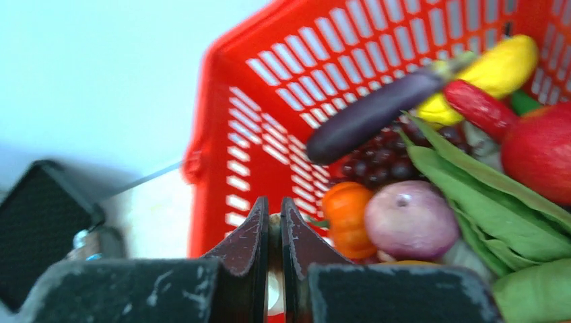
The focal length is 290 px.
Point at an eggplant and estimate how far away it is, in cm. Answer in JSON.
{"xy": [355, 124], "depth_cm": 33.0}
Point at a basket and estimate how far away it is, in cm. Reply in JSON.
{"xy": [316, 52], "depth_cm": 30.0}
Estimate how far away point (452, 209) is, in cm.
23.0
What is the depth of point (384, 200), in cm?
25.4
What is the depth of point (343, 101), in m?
0.35
